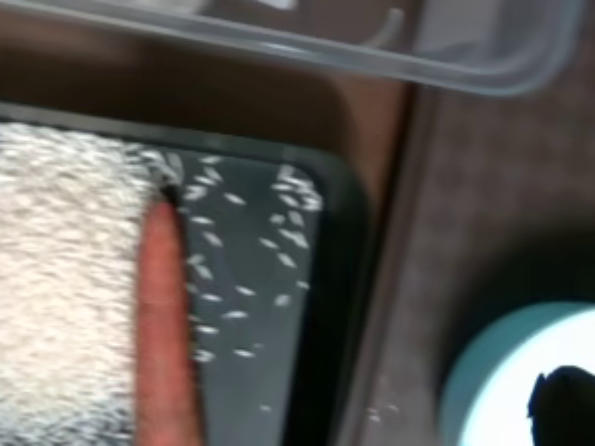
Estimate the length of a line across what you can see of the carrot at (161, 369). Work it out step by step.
Physical span ≈ 2.0 cm
Opposite edges: (137, 369), (191, 369)
Span in the image = 191 − 137 = 54 px
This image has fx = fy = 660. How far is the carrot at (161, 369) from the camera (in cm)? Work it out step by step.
Distance = focal length × physical span ÷ span in the image = 660 × 2.0 ÷ 54 = 24.4 cm
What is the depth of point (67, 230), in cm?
25.4
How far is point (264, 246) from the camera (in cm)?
26.6
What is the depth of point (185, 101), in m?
0.262
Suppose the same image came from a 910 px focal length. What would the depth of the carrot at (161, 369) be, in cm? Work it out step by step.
Distance = focal length × physical span ÷ span in the image = 910 × 2.0 ÷ 54 = 33.7 cm
